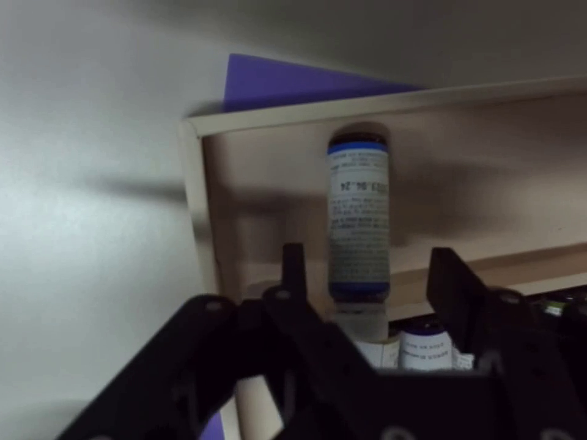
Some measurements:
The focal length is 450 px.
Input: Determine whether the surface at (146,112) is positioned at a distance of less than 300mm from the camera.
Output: Yes
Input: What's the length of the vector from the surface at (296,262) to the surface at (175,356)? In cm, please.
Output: ~6.0cm
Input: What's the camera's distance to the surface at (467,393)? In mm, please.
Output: I'd say 91mm.
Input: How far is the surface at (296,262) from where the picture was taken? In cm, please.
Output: Depth: 14.8cm.
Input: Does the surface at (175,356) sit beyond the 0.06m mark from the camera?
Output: Yes
